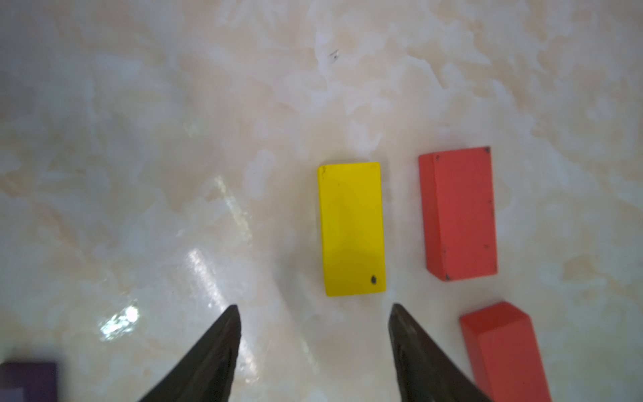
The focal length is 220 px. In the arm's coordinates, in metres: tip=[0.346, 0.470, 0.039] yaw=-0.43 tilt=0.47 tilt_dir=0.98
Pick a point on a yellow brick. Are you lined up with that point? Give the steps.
Yellow brick: at (351, 229)
Spot straight below the gripper: (311, 294)
Gap right in the image ≈ 0.018 m
Gap up in the image ≈ 0.036 m
Image right, in the arm's axes = (cos(yaw), sin(yaw)) = (cos(-0.43), sin(-0.43)) = (0.909, -0.417)
Image up, in the arm's axes = (-sin(yaw), cos(yaw)) = (0.417, 0.909)
Move = gap right × image right + gap up × image up = 0.018 × (0.909, -0.417) + 0.036 × (0.417, 0.909) = (0.031, 0.025) m
Target = tip + move = (0.346, 0.470) + (0.031, 0.025) = (0.377, 0.495) m
Length of the move = √(0.031² + 0.025²) = 0.040 m
Lined up (within 0.02 m)? 0.040 ≥ 0.02, so no
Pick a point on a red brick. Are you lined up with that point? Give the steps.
Red brick: at (459, 212)
Spot straight below the gripper: (311, 294)
Gap right in the image ≈ 0.071 m
Gap up in the image ≈ 0.042 m
Image right, in the arm's axes = (cos(yaw), sin(yaw)) = (cos(-0.43), sin(-0.43)) = (0.909, -0.417)
Image up, in the arm's axes = (-sin(yaw), cos(yaw)) = (0.417, 0.909)
Move = gap right × image right + gap up × image up = 0.071 × (0.909, -0.417) + 0.042 × (0.417, 0.909) = (0.082, 0.009) m
Target = tip + move = (0.346, 0.470) + (0.082, 0.009) = (0.428, 0.479) m
Length of the move = √(0.082² + 0.009²) = 0.082 m
Lined up (within 0.02 m)? 0.082 ≥ 0.02, so no
